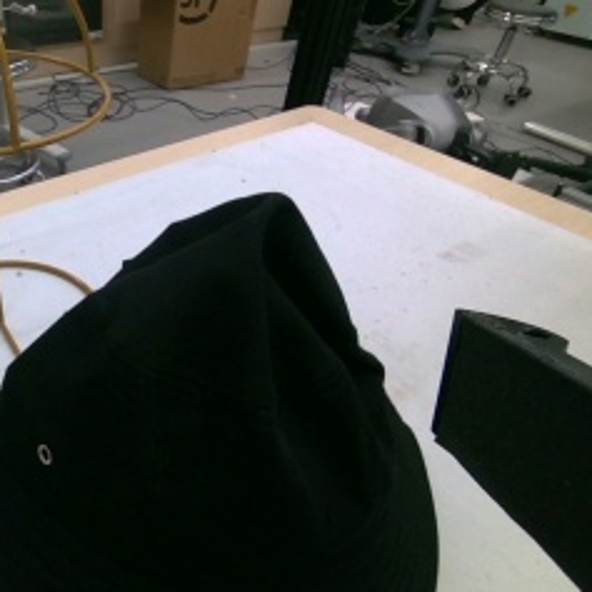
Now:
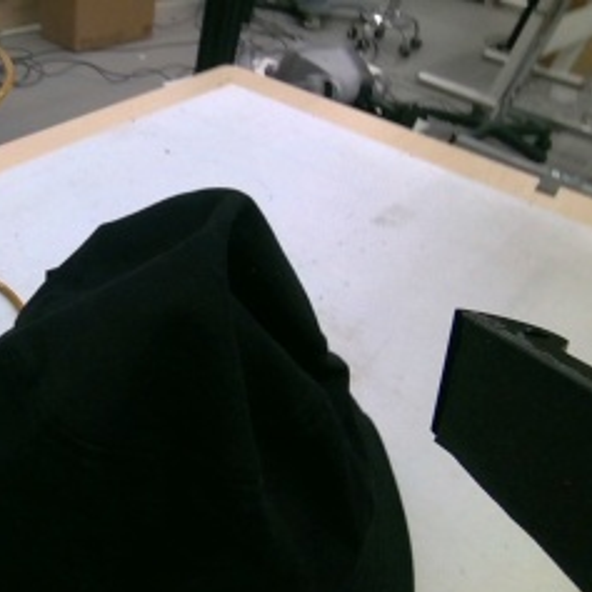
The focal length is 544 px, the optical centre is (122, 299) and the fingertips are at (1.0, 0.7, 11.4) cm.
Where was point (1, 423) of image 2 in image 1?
[78, 359]
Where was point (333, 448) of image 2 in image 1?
[347, 414]
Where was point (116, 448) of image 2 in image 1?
[164, 380]
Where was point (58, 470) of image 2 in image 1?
[119, 395]
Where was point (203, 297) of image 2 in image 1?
[239, 268]
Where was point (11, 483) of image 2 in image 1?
[81, 405]
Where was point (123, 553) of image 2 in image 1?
[164, 469]
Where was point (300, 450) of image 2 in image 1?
[318, 412]
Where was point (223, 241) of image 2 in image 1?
[262, 225]
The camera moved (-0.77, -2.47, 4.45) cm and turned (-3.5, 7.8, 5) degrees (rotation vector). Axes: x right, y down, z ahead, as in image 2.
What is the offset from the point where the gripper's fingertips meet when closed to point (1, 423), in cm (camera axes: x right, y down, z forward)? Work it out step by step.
Match in image 1: (78, 359)
Lens distortion: small
With the camera's turn undone = (78, 359) rotated by (3.5, -7.8, -5) degrees = (7, 333)
Shift in y = 333 − 423 = -90 px
Pixels from centre = 333 − 299 = 34 px
Depth = (focal length × move down − pixels from centre × move ahead) / shift = (544 × (-2.47) − 34 × 4.45) / (-90) = (-1343.68 − 151.3) / (-90) = -1494.98 / (-90) = 16.6 cm
Right of the camera = (x − centre x) × depth / focal length = (1 − 122) × 16.6 / 544 = -3.7 cm
Down from the camera = (y − centre y) × depth / focal length = (423 − 299) × 16.6 / 544 = 3.8 cm
From the fingertips = (right, down, depth) − fingertips = (-3.7, 3.8, 16.6) − (1.0, 0.7, 11.4) = (-4.7, 3.1, 5.2) cm
Would closing now pinch that exact spot? no
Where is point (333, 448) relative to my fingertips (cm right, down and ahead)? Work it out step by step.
Match in image 1: (347, 414)
Lens distortion: small
With the camera's turn undone = (347, 414) rotated by (3.5, -7.8, -5) degrees = (270, 360)
Shift in y = 360 − 448 = -88 px
Pixels from centre = 360 − 299 = 61 px
Depth = (focal length × move down − pixels from centre × move ahead) / shift = (544 × (-2.47) − 61 × 4.45) / (-88) = (-1343.68 − 271.45) / (-88) = -1615.13 / (-88) = 18.4 cm
Right of the camera = (x − centre x) × depth / focal length = (333 − 122) × 18.4 / 544 = 7.1 cm
Down from the camera = (y − centre y) × depth / focal length = (448 − 299) × 18.4 / 544 = 5.0 cm
From the fingertips = (right, down, depth) − fingertips = (7.1, 5.0, 18.4) − (1.0, 0.7, 11.4) = (6.1, 4.3, 7.0) cm
Would closing now pinch that exact spot? no
